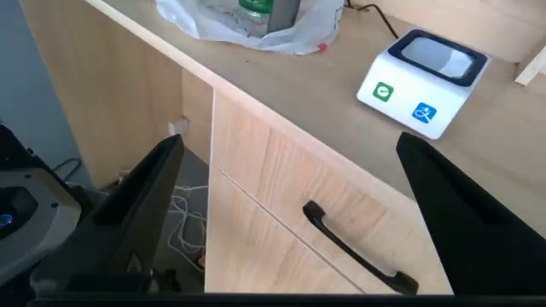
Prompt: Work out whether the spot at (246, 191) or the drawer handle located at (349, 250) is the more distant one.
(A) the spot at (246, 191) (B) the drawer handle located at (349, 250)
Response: (A) the spot at (246, 191)

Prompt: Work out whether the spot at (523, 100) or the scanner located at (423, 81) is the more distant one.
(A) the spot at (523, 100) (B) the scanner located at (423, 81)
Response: (A) the spot at (523, 100)

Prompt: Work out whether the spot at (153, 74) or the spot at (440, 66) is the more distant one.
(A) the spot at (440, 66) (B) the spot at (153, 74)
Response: (B) the spot at (153, 74)

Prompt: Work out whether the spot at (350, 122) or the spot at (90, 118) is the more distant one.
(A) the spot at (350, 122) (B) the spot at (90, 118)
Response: (B) the spot at (90, 118)

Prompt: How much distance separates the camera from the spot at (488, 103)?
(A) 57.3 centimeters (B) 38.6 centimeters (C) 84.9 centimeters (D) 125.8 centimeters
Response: (B) 38.6 centimeters

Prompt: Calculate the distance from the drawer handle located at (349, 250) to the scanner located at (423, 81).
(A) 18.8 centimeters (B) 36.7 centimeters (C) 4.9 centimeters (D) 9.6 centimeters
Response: (A) 18.8 centimeters

